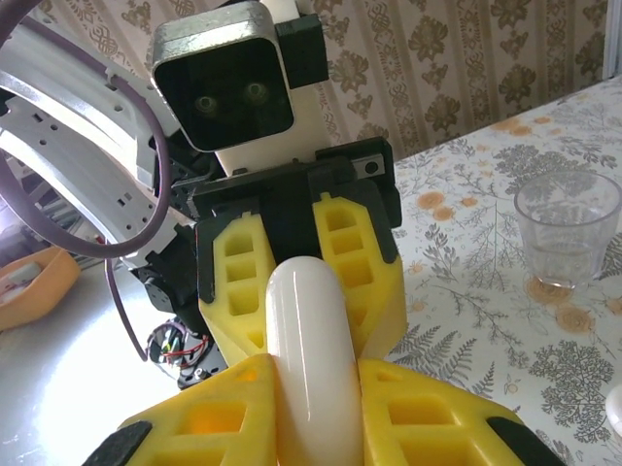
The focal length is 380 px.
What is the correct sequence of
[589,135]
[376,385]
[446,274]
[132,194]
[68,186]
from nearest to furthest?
1. [376,385]
2. [68,186]
3. [132,194]
4. [446,274]
5. [589,135]

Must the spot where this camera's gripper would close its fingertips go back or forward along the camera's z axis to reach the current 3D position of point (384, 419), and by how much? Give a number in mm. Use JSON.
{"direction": "back", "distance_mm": 30}

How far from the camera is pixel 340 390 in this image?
0.080m

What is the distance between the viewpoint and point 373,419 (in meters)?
0.064

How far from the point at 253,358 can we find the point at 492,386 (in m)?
0.312

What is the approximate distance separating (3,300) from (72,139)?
52.4 cm

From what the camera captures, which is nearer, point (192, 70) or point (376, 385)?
point (376, 385)

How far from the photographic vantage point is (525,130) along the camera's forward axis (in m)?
0.601

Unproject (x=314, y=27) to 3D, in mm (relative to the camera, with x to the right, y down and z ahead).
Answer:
(0, -69, 128)

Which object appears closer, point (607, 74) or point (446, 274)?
point (446, 274)

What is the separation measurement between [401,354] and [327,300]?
321mm

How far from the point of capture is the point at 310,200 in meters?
0.157

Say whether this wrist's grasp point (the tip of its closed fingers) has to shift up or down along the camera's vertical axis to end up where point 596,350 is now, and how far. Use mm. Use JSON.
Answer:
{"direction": "down", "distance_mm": 65}

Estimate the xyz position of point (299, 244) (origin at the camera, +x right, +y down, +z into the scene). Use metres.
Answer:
(-0.006, 0.005, 0.159)

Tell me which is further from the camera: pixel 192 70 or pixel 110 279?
pixel 110 279

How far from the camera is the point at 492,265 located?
0.426 m

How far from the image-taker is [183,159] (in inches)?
10.52

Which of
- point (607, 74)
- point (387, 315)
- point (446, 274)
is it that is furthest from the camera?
point (607, 74)

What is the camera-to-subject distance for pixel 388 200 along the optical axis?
178 millimetres

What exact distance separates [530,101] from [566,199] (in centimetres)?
44.2

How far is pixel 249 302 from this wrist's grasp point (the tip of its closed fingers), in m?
0.043

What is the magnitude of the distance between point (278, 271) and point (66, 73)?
0.883 feet

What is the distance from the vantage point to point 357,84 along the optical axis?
67.6 cm

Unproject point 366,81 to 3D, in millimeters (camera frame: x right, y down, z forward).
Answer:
(94, -270, 673)

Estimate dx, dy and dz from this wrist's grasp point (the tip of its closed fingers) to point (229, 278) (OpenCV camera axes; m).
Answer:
(-0.031, -0.020, 0.040)

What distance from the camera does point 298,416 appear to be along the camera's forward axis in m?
0.077

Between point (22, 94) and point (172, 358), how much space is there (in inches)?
13.37
